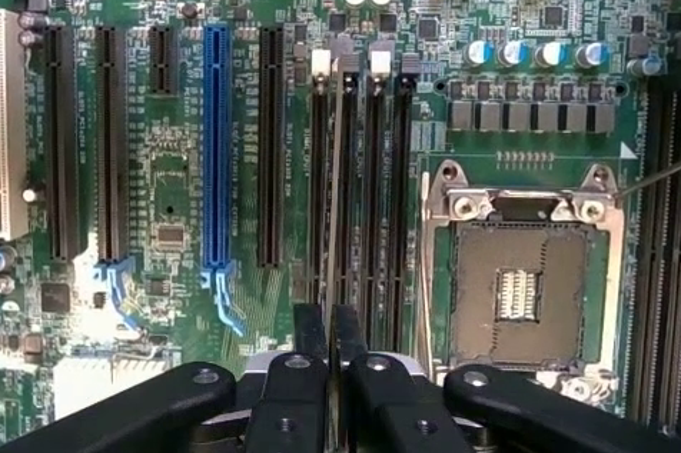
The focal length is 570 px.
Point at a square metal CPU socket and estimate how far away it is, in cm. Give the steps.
Location: (520, 273)
Edge pixels: (455, 292), (582, 298)
Span in pixels = sqrt((582 - 455)**2 + (298 - 292)**2) = 127 px
Actual span ~ 4.9 cm
Depth = focal length * actual span / span in pixels = 570 * 4.9 / 127 = 22.0 cm
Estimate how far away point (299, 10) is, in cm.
21.0
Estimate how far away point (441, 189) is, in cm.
21.2
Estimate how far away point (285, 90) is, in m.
0.211
